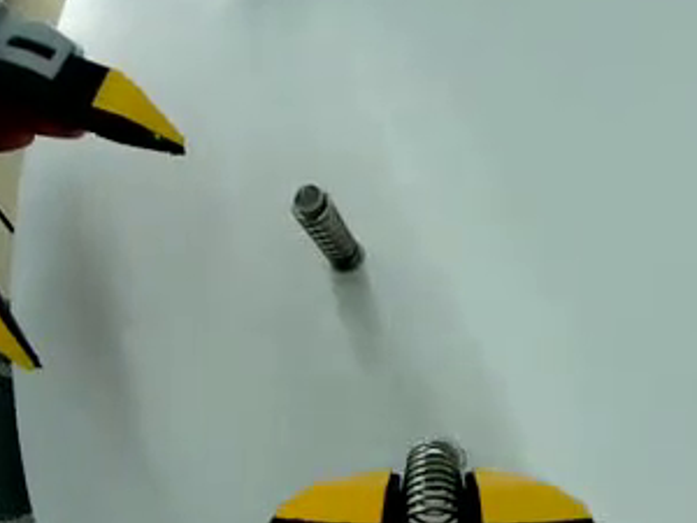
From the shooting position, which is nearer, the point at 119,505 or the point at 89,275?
the point at 119,505

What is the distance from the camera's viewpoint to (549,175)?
0.222m

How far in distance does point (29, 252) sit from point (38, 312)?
5.3cm

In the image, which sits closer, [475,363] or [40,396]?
[475,363]

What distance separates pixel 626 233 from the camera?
0.659ft

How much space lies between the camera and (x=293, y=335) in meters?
0.225

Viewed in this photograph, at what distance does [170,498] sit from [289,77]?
0.249 m

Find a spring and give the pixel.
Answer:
[426, 517]

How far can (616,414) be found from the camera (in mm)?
174

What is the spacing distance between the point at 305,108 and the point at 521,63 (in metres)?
0.129

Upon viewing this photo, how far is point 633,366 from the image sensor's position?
0.179m

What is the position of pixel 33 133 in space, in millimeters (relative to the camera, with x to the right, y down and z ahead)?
(-159, -59, 200)

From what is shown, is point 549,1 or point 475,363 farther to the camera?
point 549,1

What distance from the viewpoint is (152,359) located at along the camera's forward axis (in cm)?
24.1

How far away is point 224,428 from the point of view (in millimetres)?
217

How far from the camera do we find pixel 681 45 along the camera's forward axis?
0.232 m

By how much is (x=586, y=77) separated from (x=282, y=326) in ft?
0.697

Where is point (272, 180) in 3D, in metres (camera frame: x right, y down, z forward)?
(-0.042, -0.044, 0.263)
